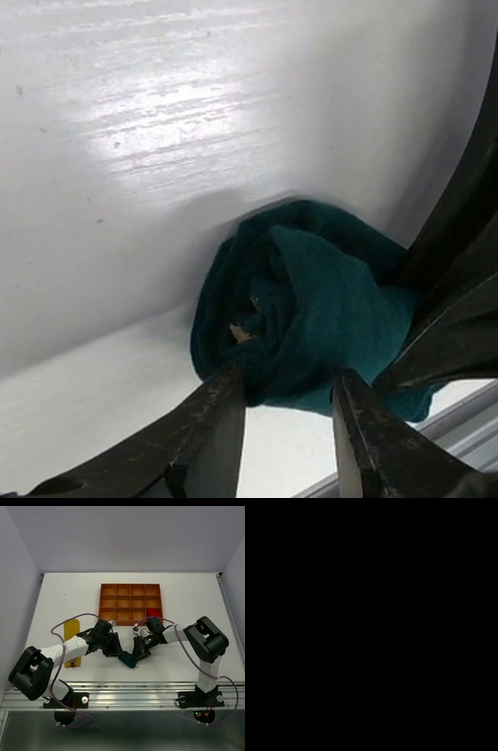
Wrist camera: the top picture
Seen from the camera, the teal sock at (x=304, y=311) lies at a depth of 141 mm.
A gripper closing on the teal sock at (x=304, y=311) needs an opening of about 61 mm.
